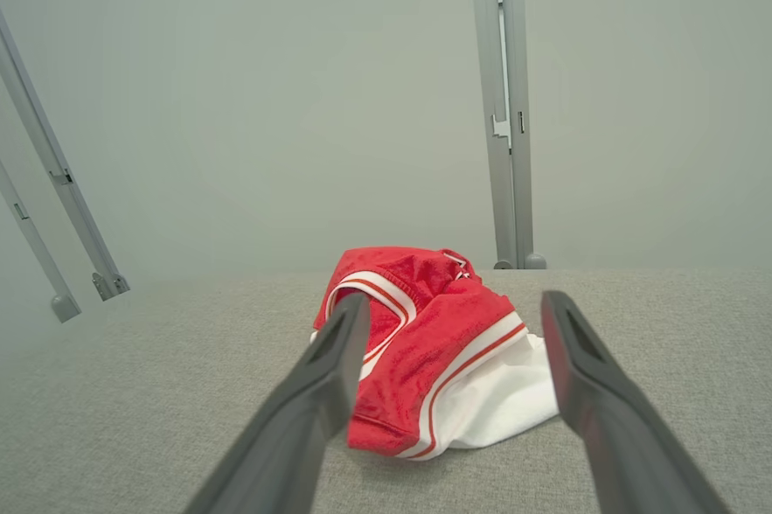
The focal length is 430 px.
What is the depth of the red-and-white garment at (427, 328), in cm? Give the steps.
True size ≈ 13.5 cm
Opposite edges: (409, 248), (454, 447)
Size in the image = √((454 - 409)² + (447 - 248)²) = 204 px
Depth = focal length × true size / size in the image = 430 × 13.5 / 204 = 28.5 cm
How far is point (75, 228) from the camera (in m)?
1.02
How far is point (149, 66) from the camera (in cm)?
82.5
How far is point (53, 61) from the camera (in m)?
0.87
